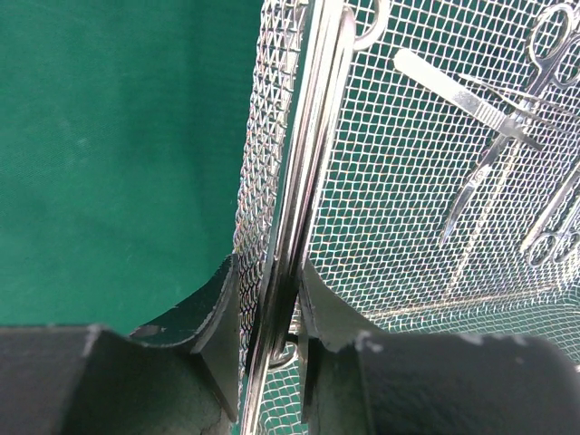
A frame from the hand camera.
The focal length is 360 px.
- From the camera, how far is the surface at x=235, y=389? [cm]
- About 11.1 centimetres.
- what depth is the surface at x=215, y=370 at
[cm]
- The surface at x=215, y=370 sits about 8.1 centimetres away.
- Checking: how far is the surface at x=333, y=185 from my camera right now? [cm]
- Approximately 20.4 centimetres.
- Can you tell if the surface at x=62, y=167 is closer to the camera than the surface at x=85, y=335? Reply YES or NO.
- NO.
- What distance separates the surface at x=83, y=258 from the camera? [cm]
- The camera is 19.7 centimetres from the surface at x=83, y=258.
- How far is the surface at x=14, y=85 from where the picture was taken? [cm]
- Maybe 15.2 centimetres.
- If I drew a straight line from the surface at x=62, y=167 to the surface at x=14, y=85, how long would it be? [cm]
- I get 3.9 centimetres.
